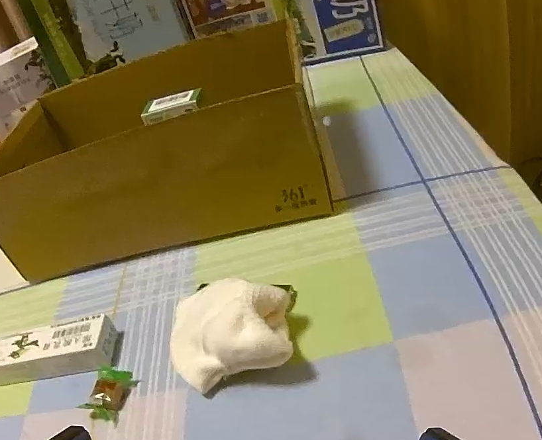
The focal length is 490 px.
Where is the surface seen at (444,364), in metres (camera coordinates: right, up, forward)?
(0.111, -0.088, 0.291)

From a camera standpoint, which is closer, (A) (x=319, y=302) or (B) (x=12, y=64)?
(A) (x=319, y=302)

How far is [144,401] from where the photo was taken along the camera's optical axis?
1.073ft

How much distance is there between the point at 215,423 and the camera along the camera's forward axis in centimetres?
29.9

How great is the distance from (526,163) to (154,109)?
0.863 metres

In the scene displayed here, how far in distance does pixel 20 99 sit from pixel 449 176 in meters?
0.611

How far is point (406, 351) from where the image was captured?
12.15 inches

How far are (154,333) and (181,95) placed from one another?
21.9 centimetres

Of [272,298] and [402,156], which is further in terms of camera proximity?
[402,156]

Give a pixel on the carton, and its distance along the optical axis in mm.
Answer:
(51, 347), 361 mm

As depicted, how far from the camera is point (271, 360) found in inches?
11.54

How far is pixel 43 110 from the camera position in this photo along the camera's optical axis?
1.888ft

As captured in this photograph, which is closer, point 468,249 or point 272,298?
point 272,298

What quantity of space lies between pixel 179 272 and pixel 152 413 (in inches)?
5.76

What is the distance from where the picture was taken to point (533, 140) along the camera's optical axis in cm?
95.9

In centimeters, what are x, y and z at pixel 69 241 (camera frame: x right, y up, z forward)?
(-19.5, -1.6, 45.4)

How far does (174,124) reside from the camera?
0.381 metres

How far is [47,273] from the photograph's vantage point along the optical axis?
0.480 m
